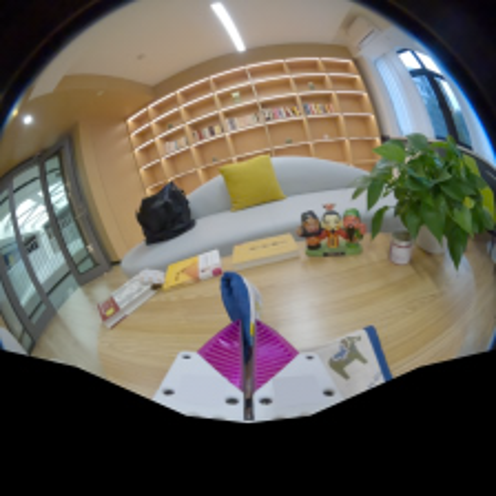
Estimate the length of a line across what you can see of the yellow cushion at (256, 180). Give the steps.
Actual size ≈ 36.6 cm
Edge pixels: (229, 188), (276, 175)
Size in the image = √((276 − 229)² + (188 − 175)²) = 49 px
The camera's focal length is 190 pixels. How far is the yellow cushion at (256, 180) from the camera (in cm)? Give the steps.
Depth = focal length × actual size / size in the image = 190 × 36.6 / 49 = 141.9 cm
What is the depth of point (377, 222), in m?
0.436
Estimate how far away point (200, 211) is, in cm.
150.2
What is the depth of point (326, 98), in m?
2.063
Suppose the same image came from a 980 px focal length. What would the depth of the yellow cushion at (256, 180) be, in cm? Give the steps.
Depth = focal length × actual size / size in the image = 980 × 36.6 / 49 = 732.0 cm
